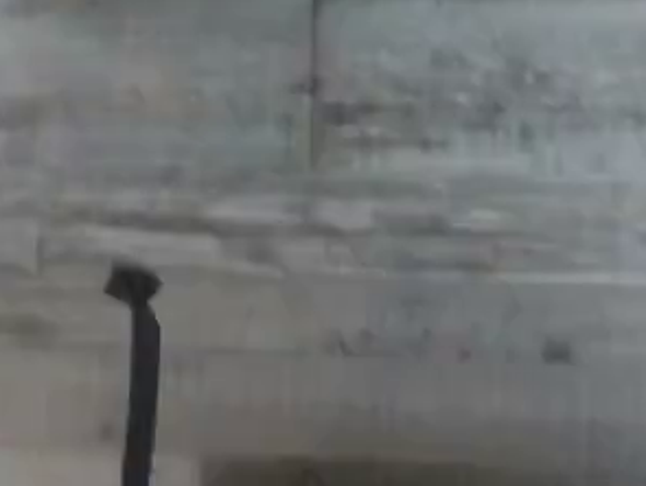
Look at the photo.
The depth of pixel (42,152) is 85.9 centimetres.
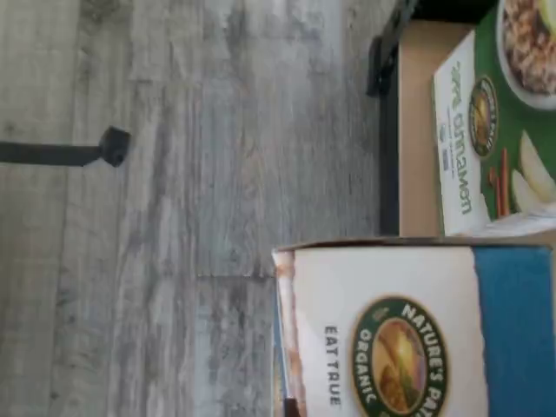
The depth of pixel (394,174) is 41.5 centimetres.
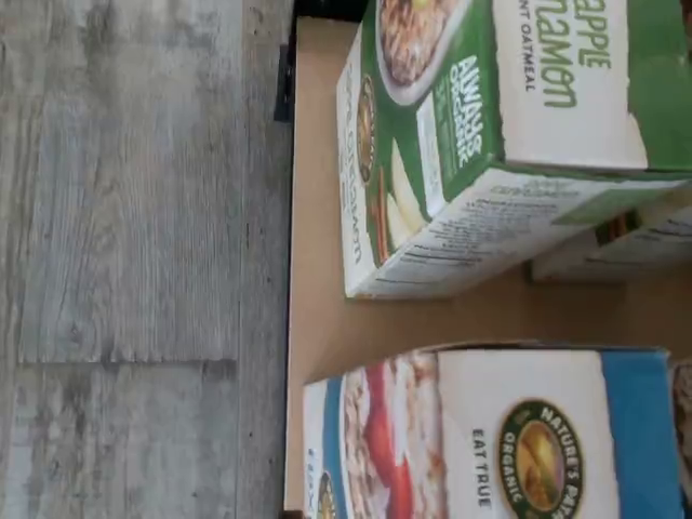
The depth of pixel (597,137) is 17.5 centimetres.
